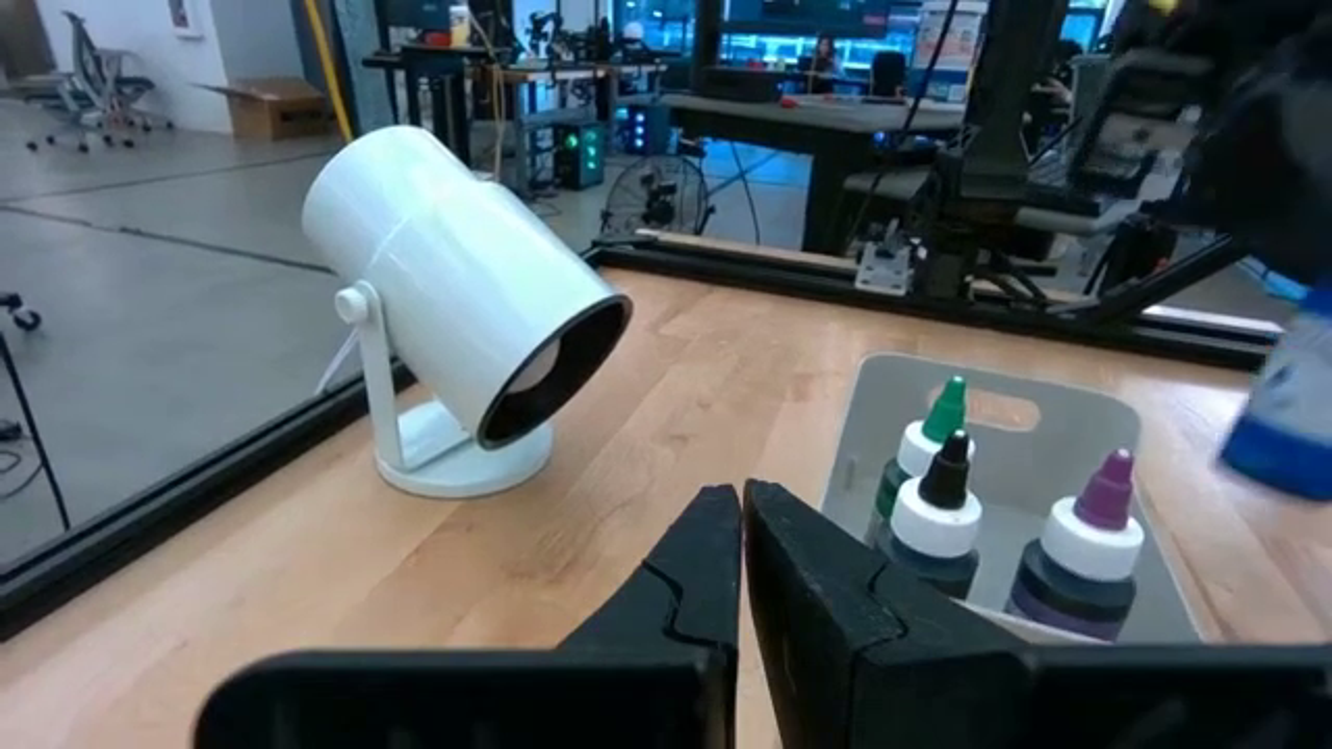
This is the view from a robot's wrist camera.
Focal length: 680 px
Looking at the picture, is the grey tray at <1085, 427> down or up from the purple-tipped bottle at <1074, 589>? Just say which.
Up
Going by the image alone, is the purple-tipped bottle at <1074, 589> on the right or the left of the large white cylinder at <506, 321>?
Right
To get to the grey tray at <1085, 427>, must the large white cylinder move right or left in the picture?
Right
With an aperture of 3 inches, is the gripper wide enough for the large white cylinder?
No
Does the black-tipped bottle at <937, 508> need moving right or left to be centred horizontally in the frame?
Left
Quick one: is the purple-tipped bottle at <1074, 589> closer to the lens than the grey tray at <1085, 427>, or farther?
Closer
